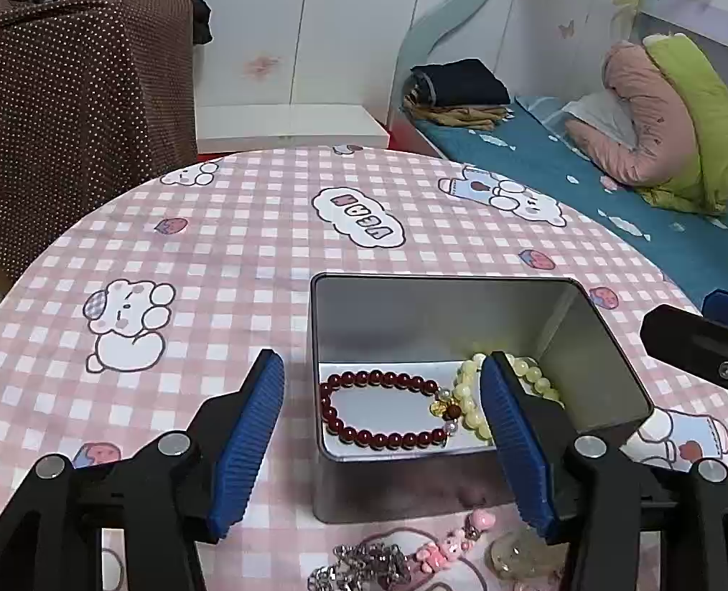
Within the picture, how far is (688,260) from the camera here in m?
0.946

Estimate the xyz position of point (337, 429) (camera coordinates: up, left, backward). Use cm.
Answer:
(-6.6, 1.4, -21.1)

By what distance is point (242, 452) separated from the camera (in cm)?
8.7

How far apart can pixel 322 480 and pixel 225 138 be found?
122.4cm

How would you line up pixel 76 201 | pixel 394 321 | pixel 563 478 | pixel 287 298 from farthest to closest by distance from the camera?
pixel 76 201
pixel 287 298
pixel 394 321
pixel 563 478

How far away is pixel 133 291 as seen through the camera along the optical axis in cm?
26.4

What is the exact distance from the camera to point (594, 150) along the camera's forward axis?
4.281 ft

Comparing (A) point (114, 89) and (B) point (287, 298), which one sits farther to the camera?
(A) point (114, 89)

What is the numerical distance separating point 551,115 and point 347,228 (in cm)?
151.5

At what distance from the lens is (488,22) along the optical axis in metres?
1.378

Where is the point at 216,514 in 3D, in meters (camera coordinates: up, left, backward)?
(-0.039, 0.026, -0.068)

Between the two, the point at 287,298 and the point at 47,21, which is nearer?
the point at 287,298

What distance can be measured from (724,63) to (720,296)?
1782 mm

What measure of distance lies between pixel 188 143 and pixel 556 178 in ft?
3.379

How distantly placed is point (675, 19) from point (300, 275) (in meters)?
2.040

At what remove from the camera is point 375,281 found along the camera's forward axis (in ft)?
0.675

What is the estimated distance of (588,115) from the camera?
1.320 metres

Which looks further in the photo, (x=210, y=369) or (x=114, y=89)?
(x=114, y=89)

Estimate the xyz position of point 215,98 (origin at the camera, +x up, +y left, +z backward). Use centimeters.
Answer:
(66.1, 51.9, -134.1)

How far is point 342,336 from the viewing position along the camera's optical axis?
22.9 cm

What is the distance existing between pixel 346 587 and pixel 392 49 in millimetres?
1584

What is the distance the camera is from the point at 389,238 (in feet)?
1.145

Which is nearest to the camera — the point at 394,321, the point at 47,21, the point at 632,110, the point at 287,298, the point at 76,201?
the point at 394,321
